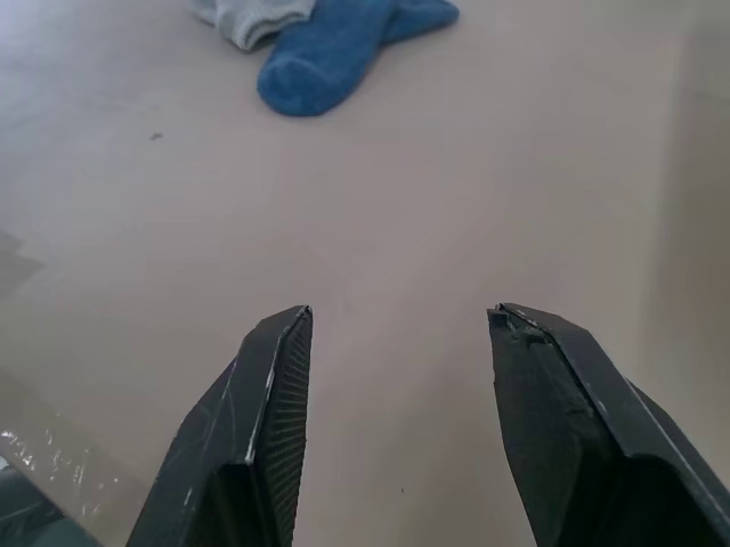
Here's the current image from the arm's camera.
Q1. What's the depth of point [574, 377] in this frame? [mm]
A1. 66 millimeters

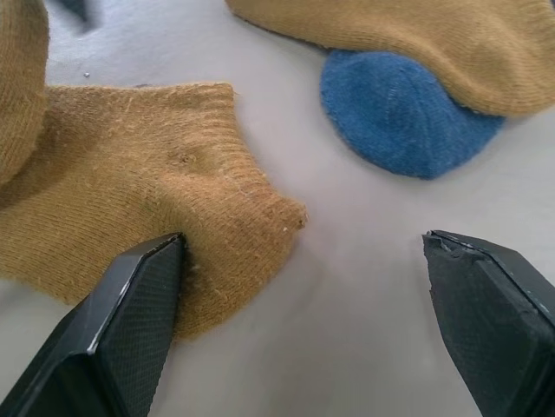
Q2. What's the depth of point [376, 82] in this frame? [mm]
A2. 122 millimeters

